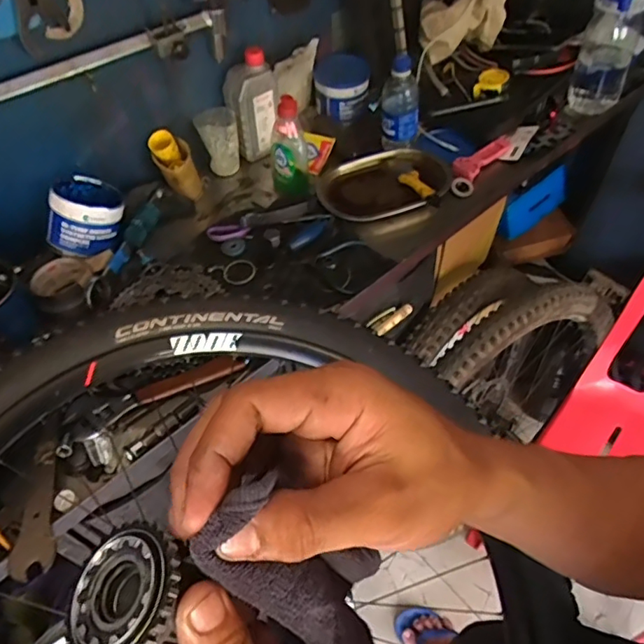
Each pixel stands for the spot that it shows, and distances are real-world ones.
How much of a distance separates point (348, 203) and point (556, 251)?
0.707 metres

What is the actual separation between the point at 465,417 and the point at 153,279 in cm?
48.2

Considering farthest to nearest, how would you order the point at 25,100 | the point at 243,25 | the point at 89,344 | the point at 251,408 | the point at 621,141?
1. the point at 621,141
2. the point at 243,25
3. the point at 25,100
4. the point at 89,344
5. the point at 251,408

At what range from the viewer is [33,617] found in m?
1.018

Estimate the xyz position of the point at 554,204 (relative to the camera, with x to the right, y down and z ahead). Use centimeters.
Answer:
(56.6, -28.8, 132.2)

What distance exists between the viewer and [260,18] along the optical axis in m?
0.890

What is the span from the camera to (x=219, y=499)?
7.56 inches

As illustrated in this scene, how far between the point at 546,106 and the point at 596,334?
1.665 feet

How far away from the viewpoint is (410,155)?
0.944 meters

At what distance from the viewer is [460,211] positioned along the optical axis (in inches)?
35.87

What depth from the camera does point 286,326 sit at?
668mm

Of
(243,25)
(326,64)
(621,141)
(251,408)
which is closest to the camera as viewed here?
(251,408)

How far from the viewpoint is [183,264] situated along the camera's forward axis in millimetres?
864

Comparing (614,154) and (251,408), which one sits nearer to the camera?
(251,408)

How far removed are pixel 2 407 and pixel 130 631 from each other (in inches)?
18.97

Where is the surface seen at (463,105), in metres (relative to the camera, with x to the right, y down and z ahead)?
(0.261, -0.401, 1.003)

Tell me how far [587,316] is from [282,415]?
103.8 centimetres

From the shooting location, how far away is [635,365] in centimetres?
143.1

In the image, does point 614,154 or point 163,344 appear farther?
point 614,154

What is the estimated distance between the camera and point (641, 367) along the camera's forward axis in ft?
4.662

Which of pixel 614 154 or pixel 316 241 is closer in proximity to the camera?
pixel 316 241

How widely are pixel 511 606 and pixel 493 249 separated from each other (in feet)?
3.006

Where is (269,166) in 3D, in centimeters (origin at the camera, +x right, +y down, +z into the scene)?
(-9.5, -28.0, 97.6)
